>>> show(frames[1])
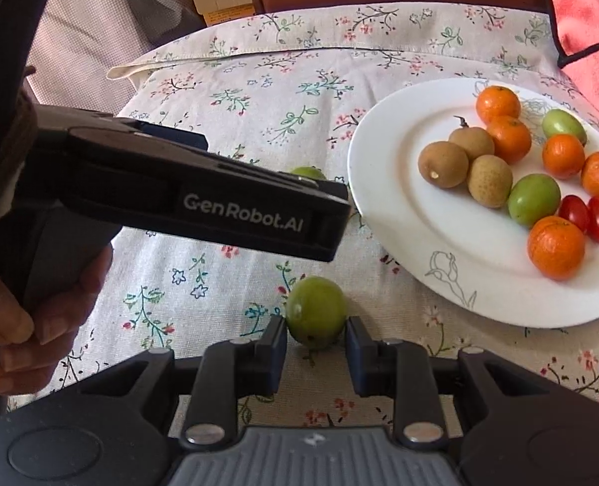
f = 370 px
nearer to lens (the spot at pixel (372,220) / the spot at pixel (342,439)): the spot at pixel (342,439)
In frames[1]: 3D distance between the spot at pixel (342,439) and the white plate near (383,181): 6.6 inches
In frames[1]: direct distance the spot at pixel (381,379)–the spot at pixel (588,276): 5.6 inches
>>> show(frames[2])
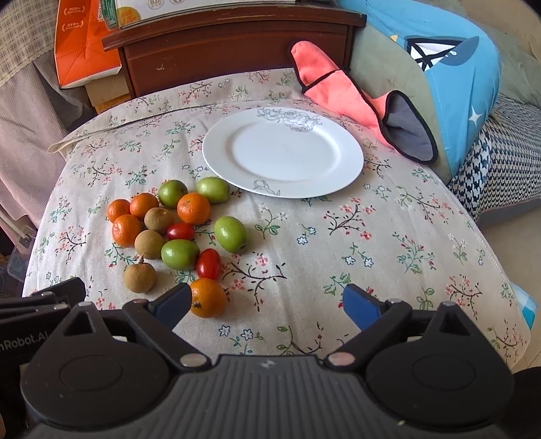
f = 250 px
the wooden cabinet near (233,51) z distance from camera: 14.8 inches
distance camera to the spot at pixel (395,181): 11.4 inches
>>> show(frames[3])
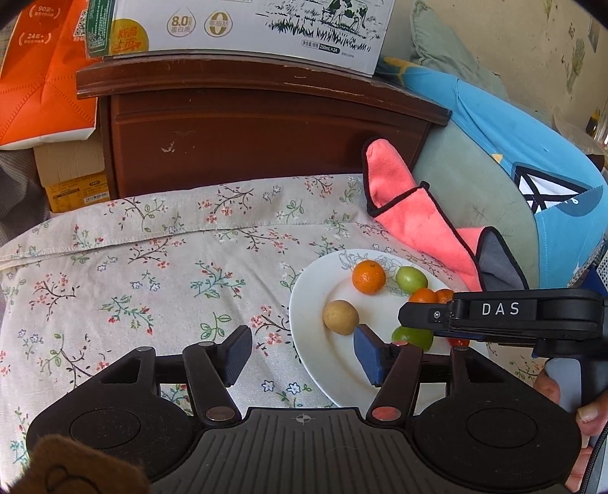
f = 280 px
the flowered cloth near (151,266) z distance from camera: 9.4 inches
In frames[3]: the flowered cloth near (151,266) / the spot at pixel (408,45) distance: 28.8 inches
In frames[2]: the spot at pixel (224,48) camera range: 14.5 inches
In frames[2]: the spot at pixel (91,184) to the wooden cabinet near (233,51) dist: 13.1 inches
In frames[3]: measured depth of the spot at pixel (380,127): 13.8 inches
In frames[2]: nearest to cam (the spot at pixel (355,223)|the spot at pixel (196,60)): the spot at pixel (355,223)
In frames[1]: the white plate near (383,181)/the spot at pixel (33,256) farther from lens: the white plate near (383,181)
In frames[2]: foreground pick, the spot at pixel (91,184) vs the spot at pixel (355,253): the spot at pixel (355,253)
